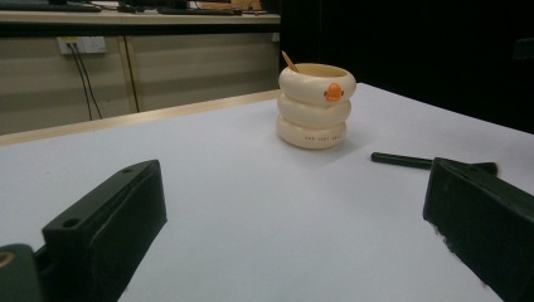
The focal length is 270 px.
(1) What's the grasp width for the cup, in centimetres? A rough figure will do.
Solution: about 10 cm
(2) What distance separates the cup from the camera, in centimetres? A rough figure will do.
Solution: about 33 cm
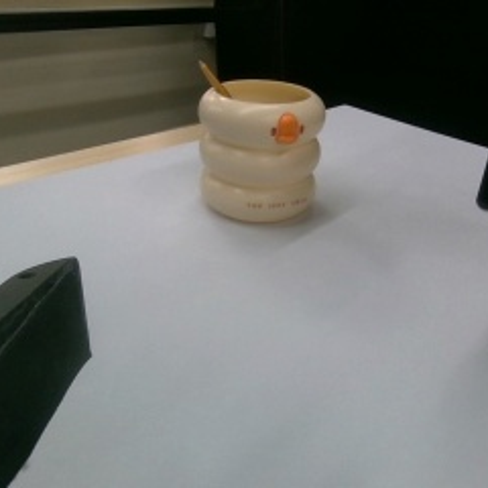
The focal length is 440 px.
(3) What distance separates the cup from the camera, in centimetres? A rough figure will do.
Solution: about 34 cm
